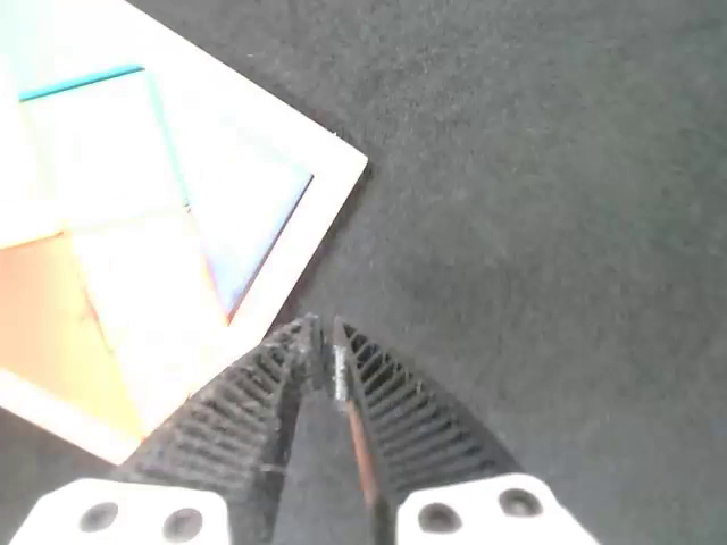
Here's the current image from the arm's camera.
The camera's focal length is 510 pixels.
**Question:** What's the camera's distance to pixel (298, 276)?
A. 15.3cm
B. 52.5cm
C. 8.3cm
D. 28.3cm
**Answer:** A

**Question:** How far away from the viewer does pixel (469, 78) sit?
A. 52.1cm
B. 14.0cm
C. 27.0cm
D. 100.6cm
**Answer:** B

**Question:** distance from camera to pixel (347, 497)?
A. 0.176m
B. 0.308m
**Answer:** A

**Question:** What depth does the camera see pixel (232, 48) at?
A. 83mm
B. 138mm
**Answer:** B

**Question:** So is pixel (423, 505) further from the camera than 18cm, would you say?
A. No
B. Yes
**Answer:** A

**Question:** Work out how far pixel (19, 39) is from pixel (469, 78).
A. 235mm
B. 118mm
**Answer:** B

